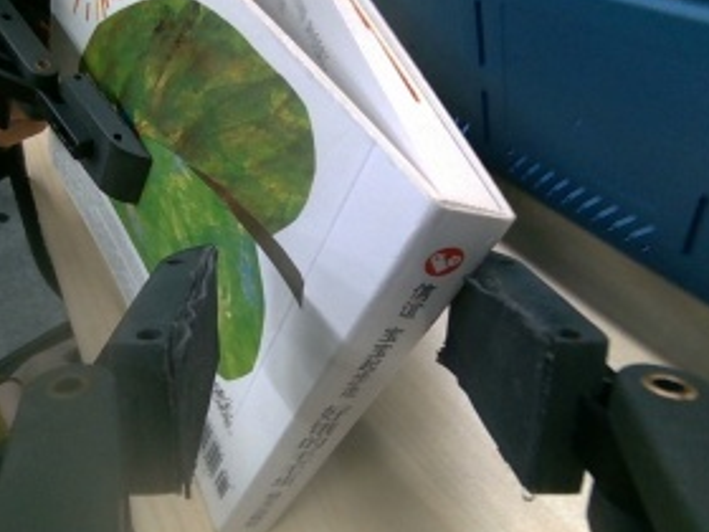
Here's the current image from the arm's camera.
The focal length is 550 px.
How far are the spot at pixel (682, 343) and the spot at pixel (310, 206) from each other in cm? Round it.

13

The spot at pixel (403, 452) vs the spot at pixel (451, 102): is the first one farther from the camera?

No

Say the depth of the spot at pixel (310, 206). In cm, please. Round it.

10

What's the depth of the spot at pixel (360, 41) in this frame in cm? Round it.

11

